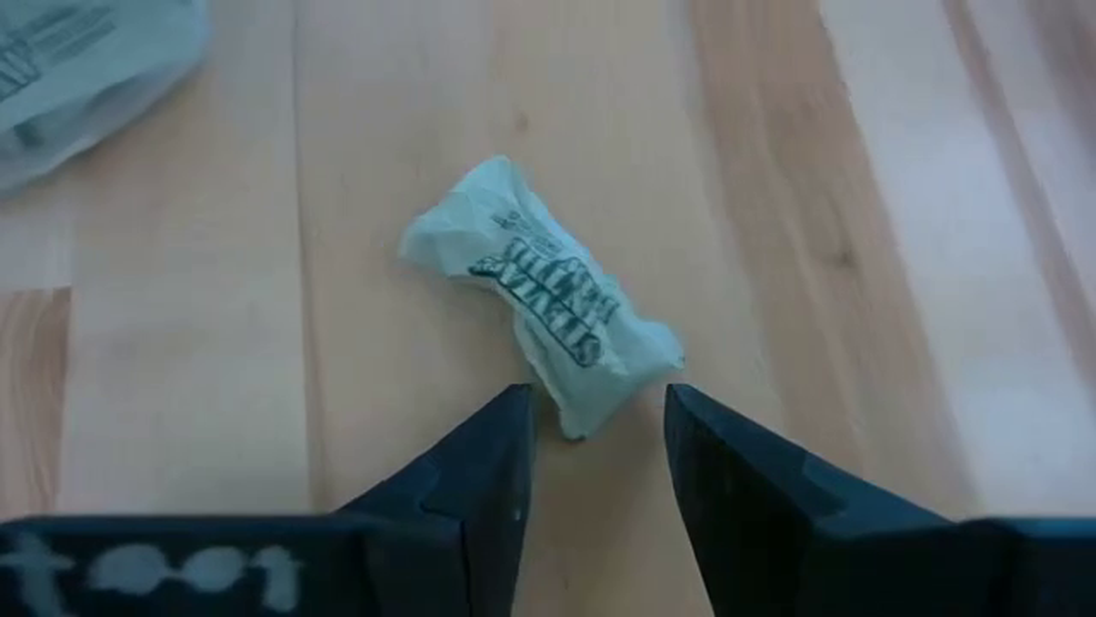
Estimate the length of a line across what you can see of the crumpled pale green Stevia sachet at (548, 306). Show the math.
Physical size ≈ 5.1 cm
Edges: (447, 192), (629, 396)
Size in pixels = sqrt((629 - 447)^2 + (396 - 192)^2) = 273 px
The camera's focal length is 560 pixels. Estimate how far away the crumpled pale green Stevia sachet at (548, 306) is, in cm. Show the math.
Depth = focal length * physical size / size in pixels = 560 * 5.1 / 273 = 10.5 cm
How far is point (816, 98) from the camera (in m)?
0.127
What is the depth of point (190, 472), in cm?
9.4
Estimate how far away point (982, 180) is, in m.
0.127
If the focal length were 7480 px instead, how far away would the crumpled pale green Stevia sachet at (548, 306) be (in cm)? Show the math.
Depth = focal length * physical size / size in pixels = 7480 * 5.1 / 273 = 139.7 cm
